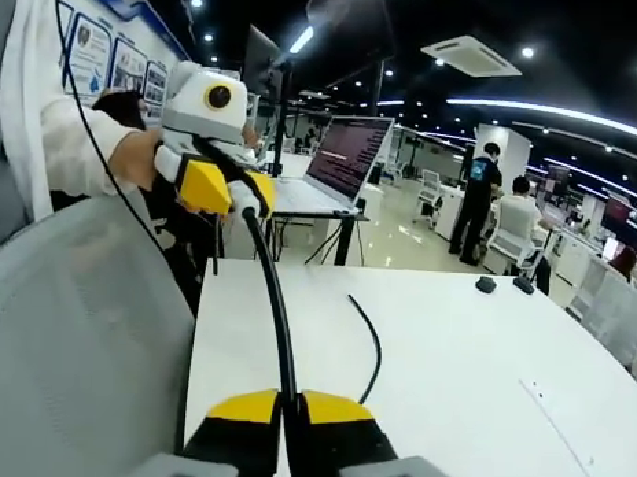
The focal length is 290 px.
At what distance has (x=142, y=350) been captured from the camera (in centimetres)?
27.7

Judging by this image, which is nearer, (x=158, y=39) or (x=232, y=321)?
(x=232, y=321)

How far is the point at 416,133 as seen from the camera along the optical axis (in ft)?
17.498

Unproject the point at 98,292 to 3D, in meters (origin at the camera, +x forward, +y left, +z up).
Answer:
(0.235, 0.230, -0.053)

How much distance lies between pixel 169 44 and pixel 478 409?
14.325 ft

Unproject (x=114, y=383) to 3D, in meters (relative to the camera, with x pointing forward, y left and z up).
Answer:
(0.210, 0.204, -0.143)

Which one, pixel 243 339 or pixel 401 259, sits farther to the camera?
pixel 401 259

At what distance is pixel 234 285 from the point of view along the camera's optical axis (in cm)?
56.4

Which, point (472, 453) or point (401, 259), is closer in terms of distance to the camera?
point (472, 453)

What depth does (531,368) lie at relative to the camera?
0.451 metres

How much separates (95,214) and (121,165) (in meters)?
0.066

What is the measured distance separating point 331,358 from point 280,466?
0.665 feet

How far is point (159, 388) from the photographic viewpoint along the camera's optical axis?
10.91 inches

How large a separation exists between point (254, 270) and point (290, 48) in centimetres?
452.6

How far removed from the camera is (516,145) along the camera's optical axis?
15.747 ft

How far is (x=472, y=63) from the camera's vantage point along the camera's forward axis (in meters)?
2.700

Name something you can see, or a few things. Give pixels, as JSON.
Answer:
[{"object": "cable", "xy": [273, 295]}]

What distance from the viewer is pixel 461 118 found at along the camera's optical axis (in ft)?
17.262
